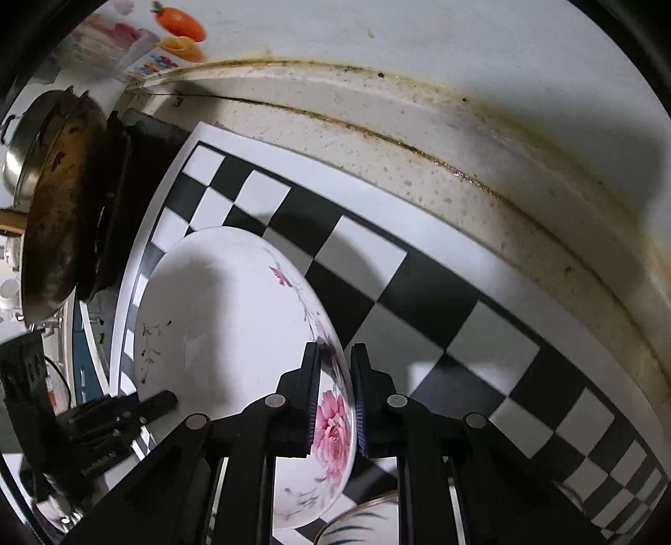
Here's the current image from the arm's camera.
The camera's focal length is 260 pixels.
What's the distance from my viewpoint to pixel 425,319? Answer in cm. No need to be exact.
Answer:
Close to 13 centimeters.
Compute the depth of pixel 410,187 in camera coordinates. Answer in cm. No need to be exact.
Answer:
14 centimeters.
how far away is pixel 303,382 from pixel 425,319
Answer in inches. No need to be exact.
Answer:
Around 3 inches.
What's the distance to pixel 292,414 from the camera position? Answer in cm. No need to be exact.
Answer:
About 7 centimeters from the camera.
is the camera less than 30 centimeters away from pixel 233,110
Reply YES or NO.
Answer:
YES
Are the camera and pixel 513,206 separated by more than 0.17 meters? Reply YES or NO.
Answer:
NO
